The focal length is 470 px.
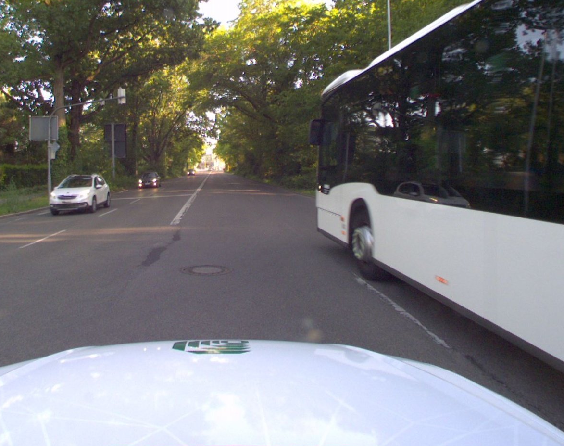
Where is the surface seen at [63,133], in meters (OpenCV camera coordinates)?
(-12.80, -5.08, 25.16)

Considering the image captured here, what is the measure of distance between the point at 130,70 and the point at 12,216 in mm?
15453

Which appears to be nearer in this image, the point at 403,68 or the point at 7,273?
the point at 403,68

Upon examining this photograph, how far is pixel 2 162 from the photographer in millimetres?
38565

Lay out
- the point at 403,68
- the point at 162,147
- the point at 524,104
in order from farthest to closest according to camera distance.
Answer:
the point at 162,147
the point at 524,104
the point at 403,68

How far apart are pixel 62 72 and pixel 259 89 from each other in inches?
665

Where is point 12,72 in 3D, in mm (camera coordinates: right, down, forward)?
(-12350, -6701, 18969)

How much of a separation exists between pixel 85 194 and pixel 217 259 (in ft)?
39.1

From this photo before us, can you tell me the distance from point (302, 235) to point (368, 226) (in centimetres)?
385

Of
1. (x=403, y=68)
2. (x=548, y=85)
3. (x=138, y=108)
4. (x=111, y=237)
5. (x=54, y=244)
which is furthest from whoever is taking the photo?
(x=138, y=108)

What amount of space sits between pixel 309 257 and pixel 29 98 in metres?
28.2

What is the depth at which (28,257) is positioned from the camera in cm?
797

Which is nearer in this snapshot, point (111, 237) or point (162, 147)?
point (111, 237)

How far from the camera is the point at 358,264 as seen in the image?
7574 millimetres

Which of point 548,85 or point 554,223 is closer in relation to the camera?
point 554,223

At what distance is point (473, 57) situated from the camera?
386 centimetres

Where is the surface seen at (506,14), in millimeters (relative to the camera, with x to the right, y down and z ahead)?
(1552, -1463, 3452)

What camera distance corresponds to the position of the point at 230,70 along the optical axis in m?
37.3

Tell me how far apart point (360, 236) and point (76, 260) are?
15.0ft

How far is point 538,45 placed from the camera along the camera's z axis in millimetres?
3141

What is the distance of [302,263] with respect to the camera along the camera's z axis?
754cm

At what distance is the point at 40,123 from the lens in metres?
22.4

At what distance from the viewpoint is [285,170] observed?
3964 centimetres
